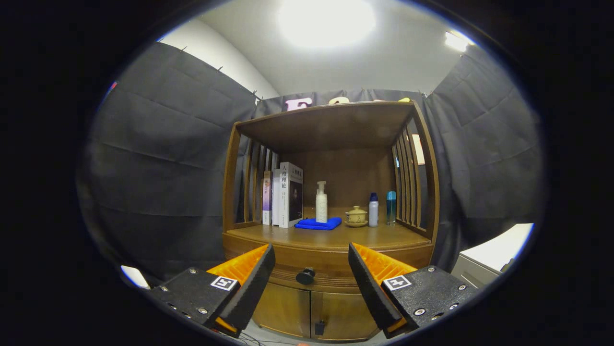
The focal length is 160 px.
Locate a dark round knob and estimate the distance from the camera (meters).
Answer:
[305, 276], 0.252 meters

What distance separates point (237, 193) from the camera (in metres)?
1.049

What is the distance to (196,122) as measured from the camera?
2.669 feet

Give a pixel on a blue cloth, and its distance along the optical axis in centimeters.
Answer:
(314, 225), 52.5 centimeters

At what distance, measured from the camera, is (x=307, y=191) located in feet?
2.347

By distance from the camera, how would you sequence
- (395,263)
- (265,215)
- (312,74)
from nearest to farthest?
(395,263)
(265,215)
(312,74)

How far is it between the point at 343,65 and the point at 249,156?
209.9cm

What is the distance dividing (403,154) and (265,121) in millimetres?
479

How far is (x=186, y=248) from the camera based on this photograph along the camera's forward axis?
64.6 cm

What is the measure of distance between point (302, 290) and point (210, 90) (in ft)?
4.992

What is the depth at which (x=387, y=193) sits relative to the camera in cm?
53.7

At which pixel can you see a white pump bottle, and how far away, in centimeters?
[321,202], 58.0 centimeters

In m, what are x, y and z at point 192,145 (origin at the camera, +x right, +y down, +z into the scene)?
(-0.780, -0.254, 0.800)

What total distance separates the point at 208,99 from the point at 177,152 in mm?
569

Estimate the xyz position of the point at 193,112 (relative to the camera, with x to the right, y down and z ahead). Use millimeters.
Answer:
(-831, -544, 774)

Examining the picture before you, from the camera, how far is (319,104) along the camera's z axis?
1197 millimetres

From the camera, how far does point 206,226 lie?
828mm

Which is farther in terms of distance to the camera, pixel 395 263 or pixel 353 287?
pixel 353 287

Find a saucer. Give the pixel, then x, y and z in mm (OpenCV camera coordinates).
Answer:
(356,224), at (161, 181, 514)

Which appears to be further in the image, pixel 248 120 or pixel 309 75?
pixel 309 75

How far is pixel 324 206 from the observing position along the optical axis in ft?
1.897

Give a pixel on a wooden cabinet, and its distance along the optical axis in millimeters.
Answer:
(331, 250), 302 millimeters
